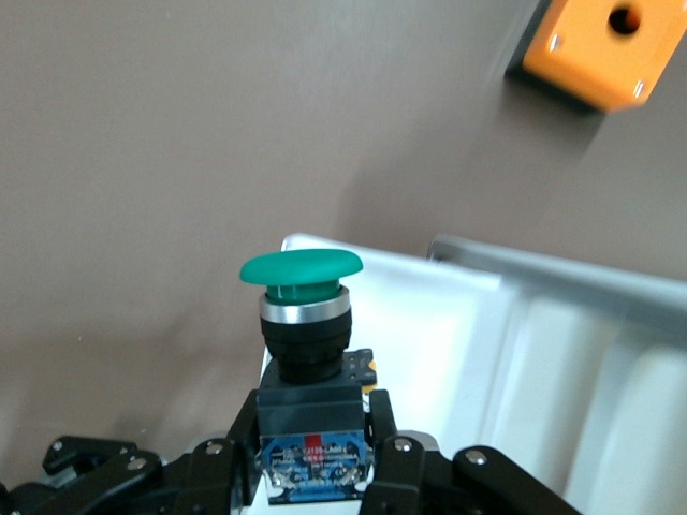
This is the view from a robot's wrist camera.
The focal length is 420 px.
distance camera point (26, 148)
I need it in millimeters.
312 mm.
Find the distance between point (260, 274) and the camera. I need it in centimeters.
12.6 cm.
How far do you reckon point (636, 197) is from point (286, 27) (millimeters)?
308 mm.
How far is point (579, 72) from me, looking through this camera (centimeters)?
26.6 cm.
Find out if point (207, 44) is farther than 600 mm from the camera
No.
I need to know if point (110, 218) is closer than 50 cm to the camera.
Yes.
